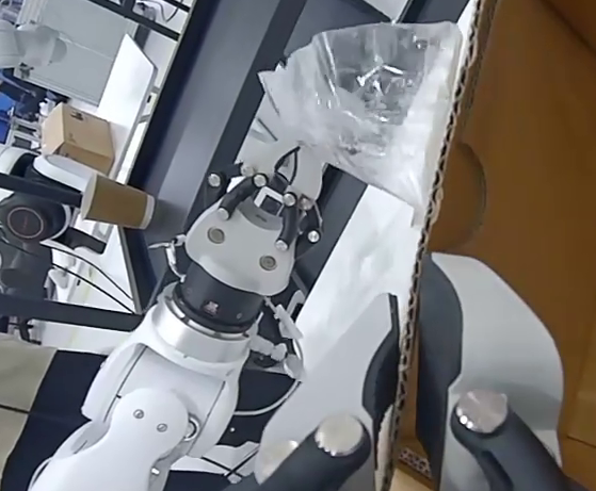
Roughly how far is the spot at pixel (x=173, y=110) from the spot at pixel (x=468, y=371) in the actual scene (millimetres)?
867
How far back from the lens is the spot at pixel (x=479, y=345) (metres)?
0.086
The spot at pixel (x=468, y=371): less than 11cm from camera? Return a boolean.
true
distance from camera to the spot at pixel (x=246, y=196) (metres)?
0.369
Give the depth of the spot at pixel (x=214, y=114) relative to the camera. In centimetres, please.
68.4
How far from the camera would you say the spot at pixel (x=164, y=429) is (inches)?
15.4
